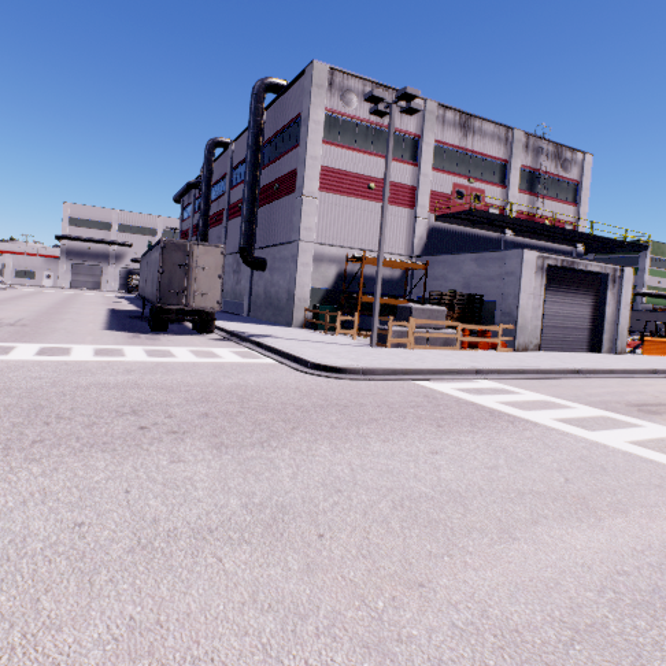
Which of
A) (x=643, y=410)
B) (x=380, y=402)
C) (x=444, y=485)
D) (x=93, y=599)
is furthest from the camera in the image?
(x=643, y=410)

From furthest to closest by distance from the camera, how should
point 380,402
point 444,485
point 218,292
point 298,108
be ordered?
point 298,108
point 218,292
point 380,402
point 444,485

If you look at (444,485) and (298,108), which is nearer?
(444,485)

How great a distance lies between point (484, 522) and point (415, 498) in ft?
2.35

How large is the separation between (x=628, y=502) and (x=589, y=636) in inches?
116

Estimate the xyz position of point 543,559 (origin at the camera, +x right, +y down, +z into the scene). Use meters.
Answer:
(1.79, 1.93, 4.09)

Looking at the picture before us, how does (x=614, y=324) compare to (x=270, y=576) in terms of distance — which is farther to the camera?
(x=614, y=324)

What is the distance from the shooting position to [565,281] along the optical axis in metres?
23.7

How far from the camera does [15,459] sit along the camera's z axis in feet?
15.7

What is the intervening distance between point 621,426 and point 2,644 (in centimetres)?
1031

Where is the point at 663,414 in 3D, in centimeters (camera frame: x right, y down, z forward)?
(774, 186, 1116)

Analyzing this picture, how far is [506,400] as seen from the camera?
11.0 m

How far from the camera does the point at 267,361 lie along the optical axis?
13569 mm

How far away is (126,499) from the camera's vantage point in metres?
4.22

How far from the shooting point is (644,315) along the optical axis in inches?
2263

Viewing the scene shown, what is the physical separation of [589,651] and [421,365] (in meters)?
10.9

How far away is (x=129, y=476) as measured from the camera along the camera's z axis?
15.5 ft

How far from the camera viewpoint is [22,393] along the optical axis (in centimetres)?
734

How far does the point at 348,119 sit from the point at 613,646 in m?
26.4

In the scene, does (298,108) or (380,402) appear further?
(298,108)

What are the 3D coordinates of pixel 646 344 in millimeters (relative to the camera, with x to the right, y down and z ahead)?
(18024, 519, 27055)

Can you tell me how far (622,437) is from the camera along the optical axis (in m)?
8.57

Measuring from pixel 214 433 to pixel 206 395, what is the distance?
232 centimetres
